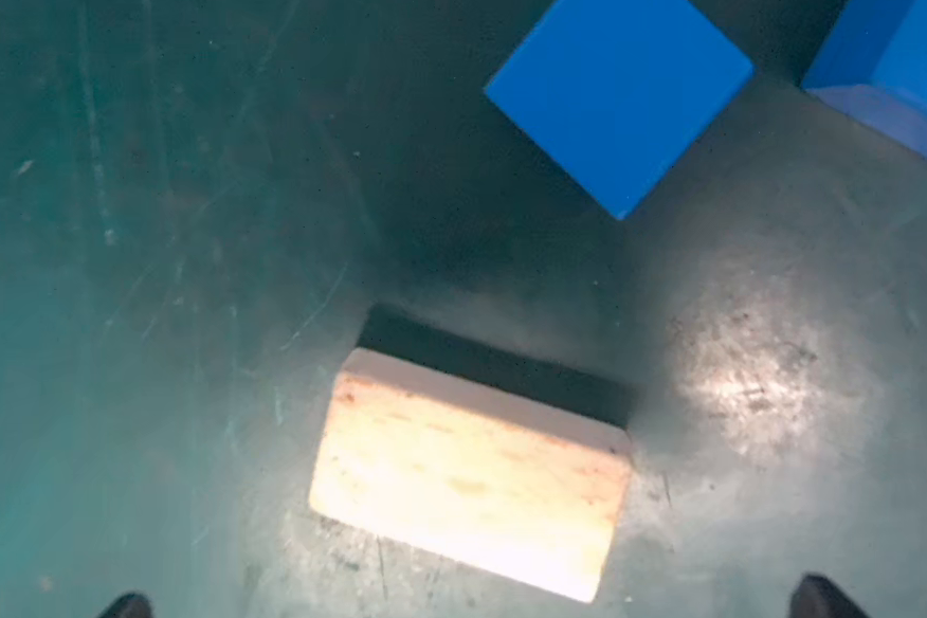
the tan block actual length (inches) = 2.3
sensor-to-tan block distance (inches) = 5.5
